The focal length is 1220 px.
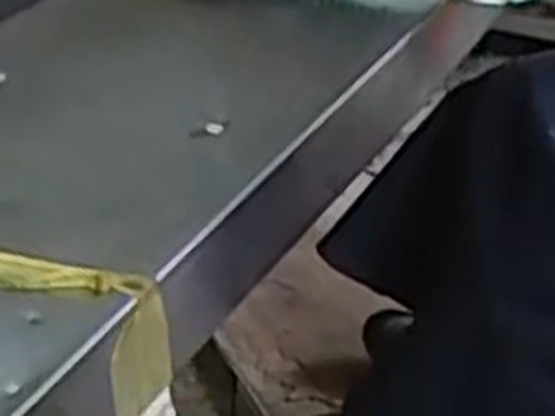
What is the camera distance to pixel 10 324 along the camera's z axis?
458mm

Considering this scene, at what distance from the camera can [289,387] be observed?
55.21 inches

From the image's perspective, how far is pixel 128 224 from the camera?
570mm

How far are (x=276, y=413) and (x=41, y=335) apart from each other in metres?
0.95

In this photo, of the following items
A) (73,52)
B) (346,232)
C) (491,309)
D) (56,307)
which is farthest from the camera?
(346,232)

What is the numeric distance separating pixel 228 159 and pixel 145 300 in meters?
0.16

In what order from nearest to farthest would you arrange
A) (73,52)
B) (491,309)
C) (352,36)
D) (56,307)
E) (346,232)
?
(56,307) < (73,52) < (352,36) < (491,309) < (346,232)

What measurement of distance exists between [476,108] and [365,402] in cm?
26.5

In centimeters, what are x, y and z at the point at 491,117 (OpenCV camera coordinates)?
(16.7, -7.1, 95.7)

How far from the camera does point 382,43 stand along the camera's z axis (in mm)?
883

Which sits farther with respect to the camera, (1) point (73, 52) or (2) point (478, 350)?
(2) point (478, 350)

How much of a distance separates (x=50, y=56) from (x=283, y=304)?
2.752ft

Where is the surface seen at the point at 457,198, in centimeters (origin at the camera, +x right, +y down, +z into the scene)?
(15.5, -0.8, 104.6)

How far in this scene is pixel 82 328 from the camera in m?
0.46

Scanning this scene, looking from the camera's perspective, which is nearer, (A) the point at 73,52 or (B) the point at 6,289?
(B) the point at 6,289

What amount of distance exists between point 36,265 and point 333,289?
100.8cm

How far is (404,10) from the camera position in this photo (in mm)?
840

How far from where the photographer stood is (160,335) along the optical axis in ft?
1.61

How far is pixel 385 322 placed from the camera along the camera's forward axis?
1.42m

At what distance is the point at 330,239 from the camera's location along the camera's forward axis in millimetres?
1154

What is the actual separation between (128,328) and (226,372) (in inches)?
39.49

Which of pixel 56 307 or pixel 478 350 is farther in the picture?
pixel 478 350

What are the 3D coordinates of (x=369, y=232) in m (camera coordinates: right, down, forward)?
(0.083, 0.022, 1.106)
